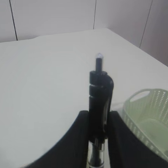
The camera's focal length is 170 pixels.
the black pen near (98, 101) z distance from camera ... 10.8 cm
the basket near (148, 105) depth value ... 44.3 cm
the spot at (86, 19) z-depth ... 89.4 cm
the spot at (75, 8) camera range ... 83.4 cm
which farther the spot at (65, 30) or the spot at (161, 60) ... the spot at (161, 60)
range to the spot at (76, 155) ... 7.1 cm
